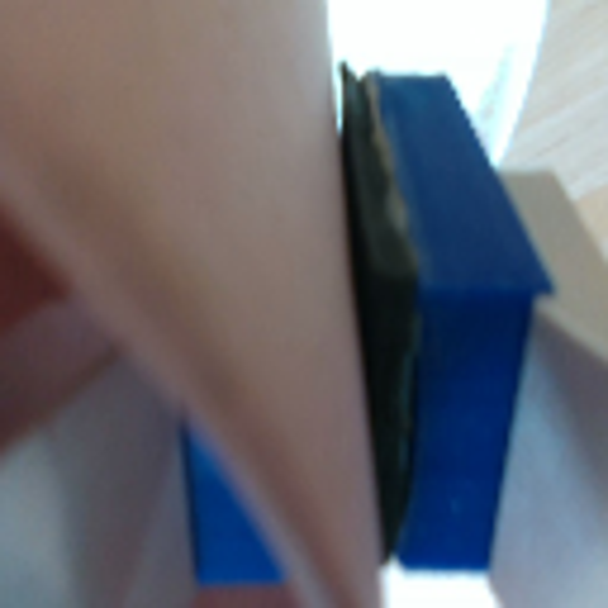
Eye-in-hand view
Kindly provide the distance between the point at (572, 149) and the point at (577, 64).
A) 2.7 cm
B) 1.5 cm
C) 9.4 cm
D) 5.1 cm
Answer:
A) 2.7 cm
I'd like the distance from the camera to the point at (572, 87).
A) 23.2 cm
B) 44.3 cm
Answer:
A) 23.2 cm
Find the distance between the point at (577, 64) and the camera.
A) 11.0 cm
B) 22.8 cm
C) 15.8 cm
D) 32.8 cm
Answer:
B) 22.8 cm
Compute the depth of the point at (572, 149) in camera coordinates.
A) 34.9 cm
B) 50.2 cm
C) 24.3 cm
Answer:
C) 24.3 cm
